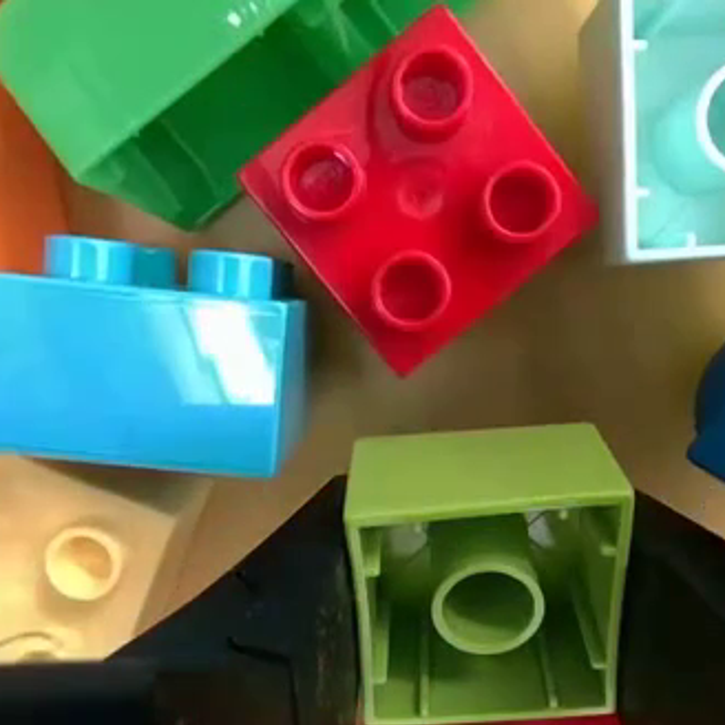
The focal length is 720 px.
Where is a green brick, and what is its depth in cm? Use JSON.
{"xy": [489, 511], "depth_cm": 7.9}
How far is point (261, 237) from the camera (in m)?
0.10
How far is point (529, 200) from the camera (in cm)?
8.2
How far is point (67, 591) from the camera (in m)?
0.09
